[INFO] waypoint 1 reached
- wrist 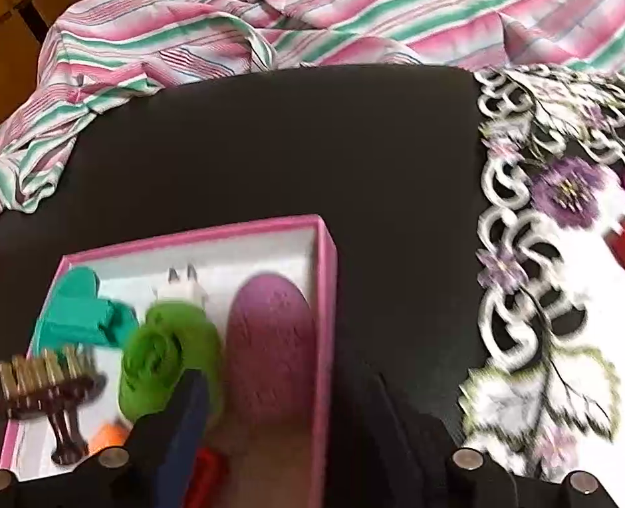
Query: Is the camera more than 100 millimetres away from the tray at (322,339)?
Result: Yes.
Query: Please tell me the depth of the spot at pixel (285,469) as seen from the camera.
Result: 160 millimetres.
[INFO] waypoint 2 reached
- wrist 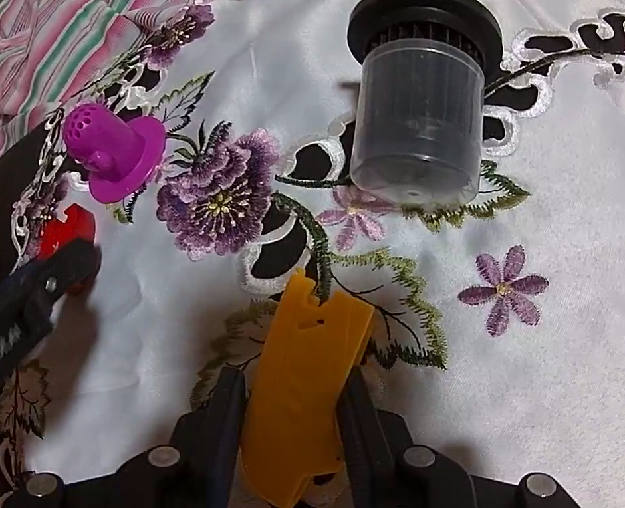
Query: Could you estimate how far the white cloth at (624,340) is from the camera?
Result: 97 millimetres.
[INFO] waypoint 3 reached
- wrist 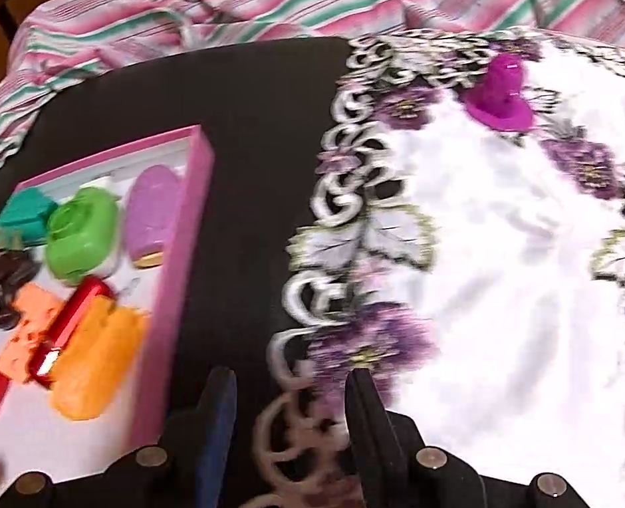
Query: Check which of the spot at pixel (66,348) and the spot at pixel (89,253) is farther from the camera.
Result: The spot at pixel (89,253).
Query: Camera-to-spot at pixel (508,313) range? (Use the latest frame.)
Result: 178 millimetres.
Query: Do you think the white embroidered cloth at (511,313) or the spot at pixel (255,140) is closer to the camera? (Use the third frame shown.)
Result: The white embroidered cloth at (511,313).
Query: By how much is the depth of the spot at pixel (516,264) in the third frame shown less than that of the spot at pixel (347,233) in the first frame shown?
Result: 36 millimetres.
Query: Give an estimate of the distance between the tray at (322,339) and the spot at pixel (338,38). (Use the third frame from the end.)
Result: 388 millimetres.
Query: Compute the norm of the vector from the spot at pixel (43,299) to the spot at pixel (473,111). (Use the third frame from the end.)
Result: 353 millimetres.
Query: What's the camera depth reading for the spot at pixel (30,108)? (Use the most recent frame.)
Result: 426 millimetres.
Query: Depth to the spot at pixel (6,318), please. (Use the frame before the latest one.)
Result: 99 millimetres.
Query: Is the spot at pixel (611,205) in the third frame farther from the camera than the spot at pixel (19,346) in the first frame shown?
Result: No.
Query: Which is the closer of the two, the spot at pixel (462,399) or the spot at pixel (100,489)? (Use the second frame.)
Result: The spot at pixel (100,489).
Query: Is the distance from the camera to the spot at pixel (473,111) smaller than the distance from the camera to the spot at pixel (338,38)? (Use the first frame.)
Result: Yes.
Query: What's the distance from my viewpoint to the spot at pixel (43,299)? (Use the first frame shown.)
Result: 270 millimetres.
